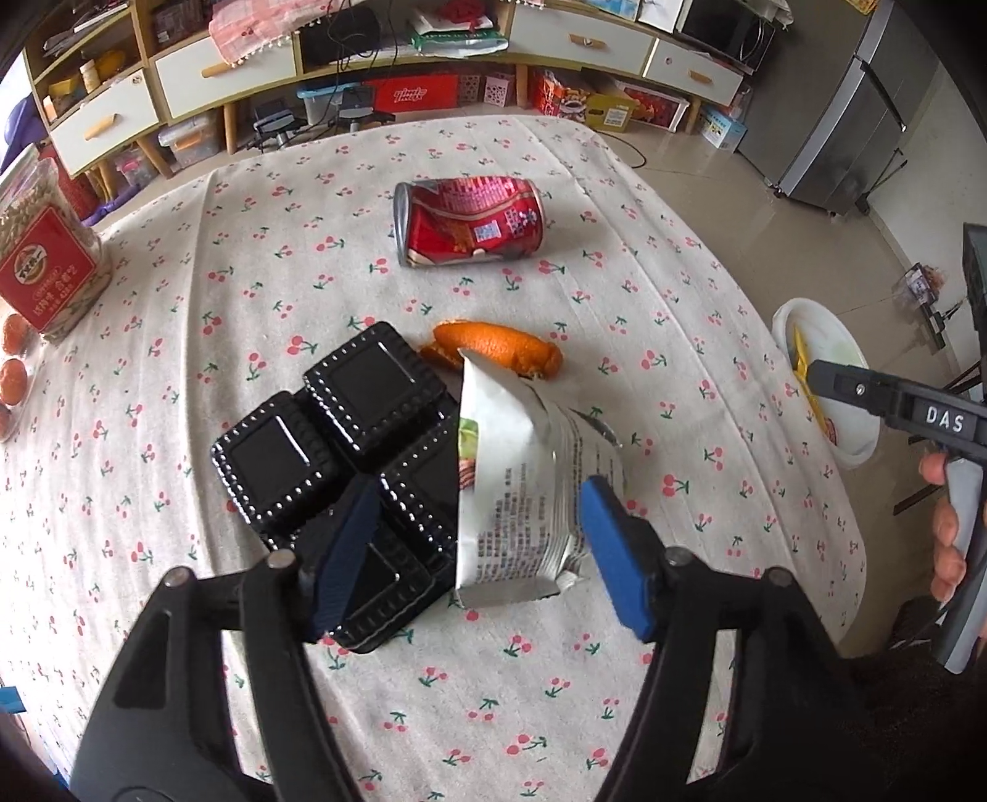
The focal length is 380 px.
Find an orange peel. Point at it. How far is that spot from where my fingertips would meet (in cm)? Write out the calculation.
Where the fingertips would meet: at (476, 486), depth ≈ 13.1 cm
Orange peel: at (500, 349), depth ≈ 17.3 cm
Forward = object depth − fingertip depth = 17.3 − 13.1 = 4.2 cm
Right of the fingertips ≈ 1.1 cm
Down from the fingertips ≈ -5.2 cm
Distance = √(forward² + right² + down²) = √(4.2² + 1.1² + (-5.2)²) = 6.8 cm
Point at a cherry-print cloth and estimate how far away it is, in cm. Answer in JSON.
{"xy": [617, 186], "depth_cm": 28.8}
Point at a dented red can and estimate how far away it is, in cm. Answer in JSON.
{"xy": [469, 223], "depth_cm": 20.2}
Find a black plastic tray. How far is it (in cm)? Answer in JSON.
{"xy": [346, 457], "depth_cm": 14.1}
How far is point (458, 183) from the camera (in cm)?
21.2
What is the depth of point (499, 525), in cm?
11.3
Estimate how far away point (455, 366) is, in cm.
18.7
